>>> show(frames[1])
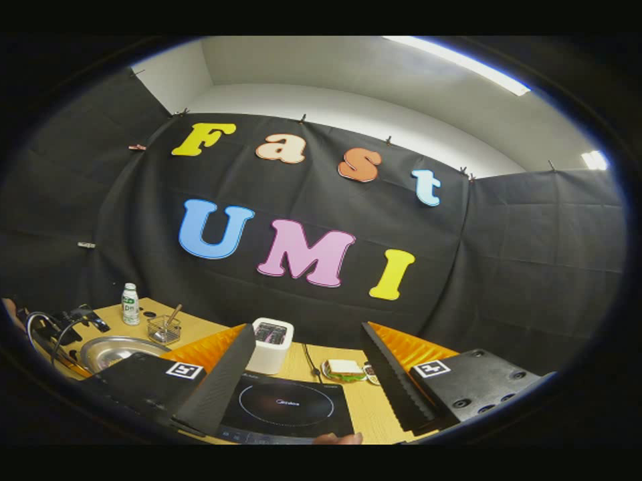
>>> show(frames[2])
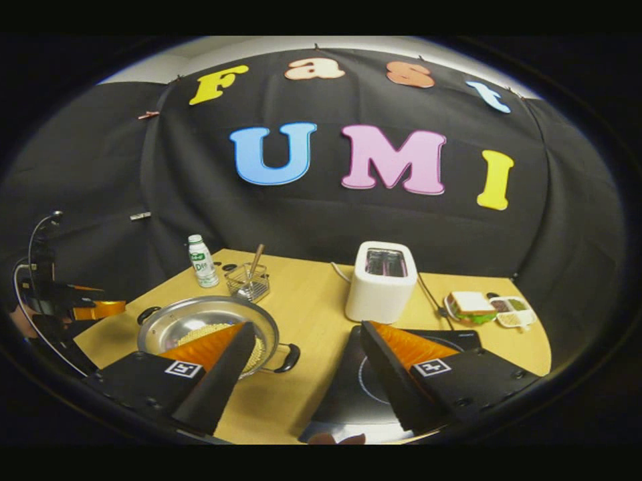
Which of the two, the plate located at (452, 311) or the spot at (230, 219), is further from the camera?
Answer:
Looks like the spot at (230, 219).
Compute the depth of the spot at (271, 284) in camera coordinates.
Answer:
It's about 0.540 m away.
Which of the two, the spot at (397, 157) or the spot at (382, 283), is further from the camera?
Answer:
The spot at (397, 157).
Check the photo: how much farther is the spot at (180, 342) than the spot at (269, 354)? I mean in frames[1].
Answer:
0.066 m farther.
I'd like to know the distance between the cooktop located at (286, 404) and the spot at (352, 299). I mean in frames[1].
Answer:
Best guess: 0.569 m.
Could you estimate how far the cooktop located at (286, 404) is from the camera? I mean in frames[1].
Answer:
I'd estimate 0.287 m.
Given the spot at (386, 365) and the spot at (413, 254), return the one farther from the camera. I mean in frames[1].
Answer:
The spot at (413, 254) is more distant.
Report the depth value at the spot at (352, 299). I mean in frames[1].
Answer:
Approximately 0.802 m.
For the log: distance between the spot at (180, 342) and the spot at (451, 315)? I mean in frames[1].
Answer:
I'd say 1.196 m.
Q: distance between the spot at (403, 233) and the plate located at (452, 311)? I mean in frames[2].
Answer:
Approximately 0.368 m.
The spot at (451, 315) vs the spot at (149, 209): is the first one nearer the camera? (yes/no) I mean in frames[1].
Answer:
no
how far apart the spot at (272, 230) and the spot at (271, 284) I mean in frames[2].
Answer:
Approximately 0.298 m.
